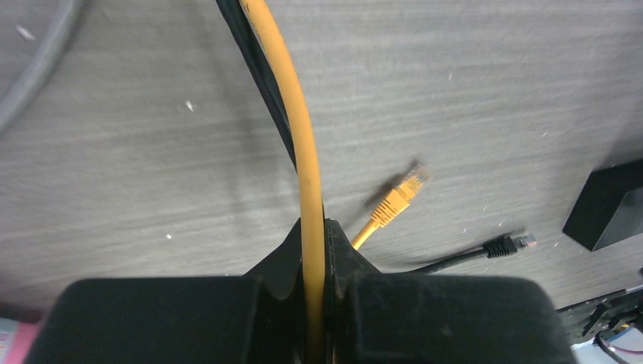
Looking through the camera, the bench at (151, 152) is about 0.145 m away.
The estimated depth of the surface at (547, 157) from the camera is 0.230 m.
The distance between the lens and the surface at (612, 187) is 0.246 m.
